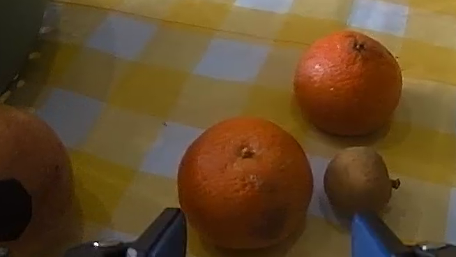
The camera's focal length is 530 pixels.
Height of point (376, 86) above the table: 3cm
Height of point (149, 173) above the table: 0cm
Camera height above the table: 17cm
